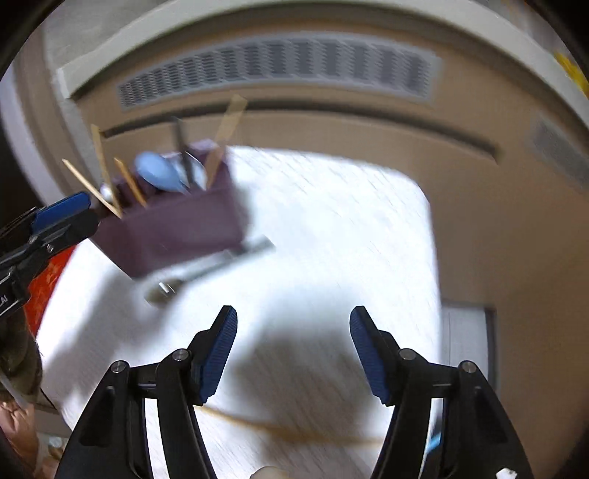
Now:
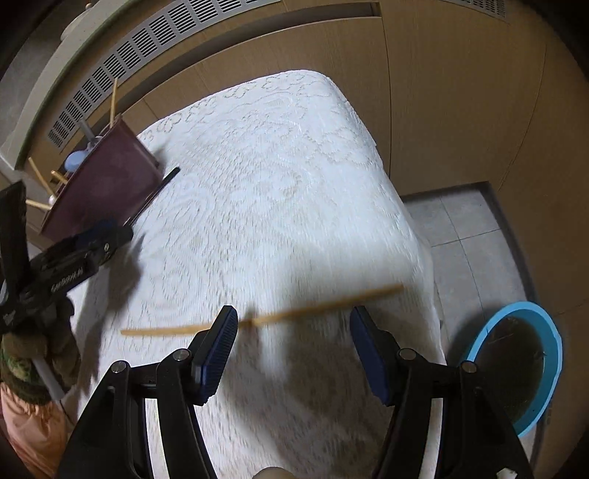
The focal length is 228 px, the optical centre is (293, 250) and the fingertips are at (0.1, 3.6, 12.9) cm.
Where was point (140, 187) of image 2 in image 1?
[219, 239]
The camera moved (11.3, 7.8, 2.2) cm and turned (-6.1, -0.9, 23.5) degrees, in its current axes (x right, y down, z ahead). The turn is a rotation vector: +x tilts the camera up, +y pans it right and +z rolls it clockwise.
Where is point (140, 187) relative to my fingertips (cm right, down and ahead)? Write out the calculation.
Match in image 1: (219, 239)
Lens distortion: too large to triangulate
Depth by eye ≈ 23.1 cm
Right of the camera ≈ -19.3 cm
Down from the camera ≈ -7.8 cm
From the fingertips = (right, down, depth) - fingertips = (-19.3, -7.8, 23.1) - (0.1, 3.6, 12.9) = (-19.4, -11.4, 10.2) cm
Between the fingers? no
